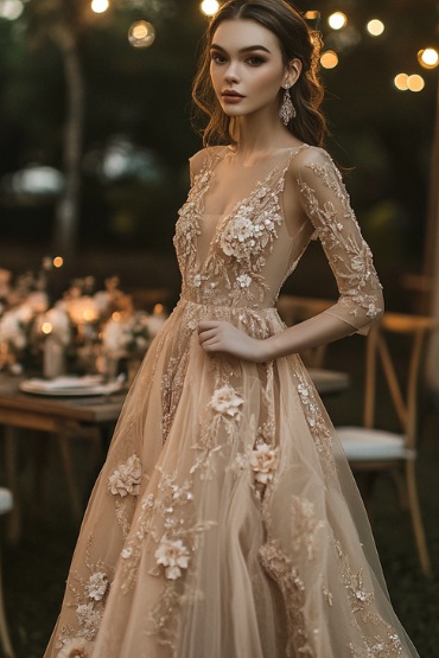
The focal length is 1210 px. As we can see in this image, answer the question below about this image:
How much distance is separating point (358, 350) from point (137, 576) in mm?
11412

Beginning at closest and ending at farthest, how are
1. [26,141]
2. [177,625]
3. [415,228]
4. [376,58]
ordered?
[177,625] < [376,58] < [415,228] < [26,141]

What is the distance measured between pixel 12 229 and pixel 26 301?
1676cm

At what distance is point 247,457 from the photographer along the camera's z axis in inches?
106

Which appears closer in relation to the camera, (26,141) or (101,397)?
(101,397)

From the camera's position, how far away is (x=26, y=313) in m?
4.90

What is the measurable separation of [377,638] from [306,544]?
14.0 inches

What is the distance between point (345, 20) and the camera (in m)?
5.81

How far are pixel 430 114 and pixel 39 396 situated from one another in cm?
1394

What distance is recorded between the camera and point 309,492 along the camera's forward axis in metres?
2.68

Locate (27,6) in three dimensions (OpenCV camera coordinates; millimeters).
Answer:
(-2483, -4184, 15735)

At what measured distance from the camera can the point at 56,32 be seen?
16.5 meters

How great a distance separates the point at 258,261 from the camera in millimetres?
2833

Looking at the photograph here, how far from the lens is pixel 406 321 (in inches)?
212

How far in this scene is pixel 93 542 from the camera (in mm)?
2860

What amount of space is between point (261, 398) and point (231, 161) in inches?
23.5

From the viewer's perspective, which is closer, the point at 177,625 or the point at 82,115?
the point at 177,625

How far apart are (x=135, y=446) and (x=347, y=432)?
2.54 meters

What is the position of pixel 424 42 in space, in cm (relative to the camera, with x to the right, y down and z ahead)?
(179, -252, 1054)

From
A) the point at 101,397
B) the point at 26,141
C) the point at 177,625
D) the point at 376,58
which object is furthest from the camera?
the point at 26,141

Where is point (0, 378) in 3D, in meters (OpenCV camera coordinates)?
(-0.86, 0.20, 4.78)

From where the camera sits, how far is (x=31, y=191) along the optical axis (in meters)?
23.5

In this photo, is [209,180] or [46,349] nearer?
[209,180]
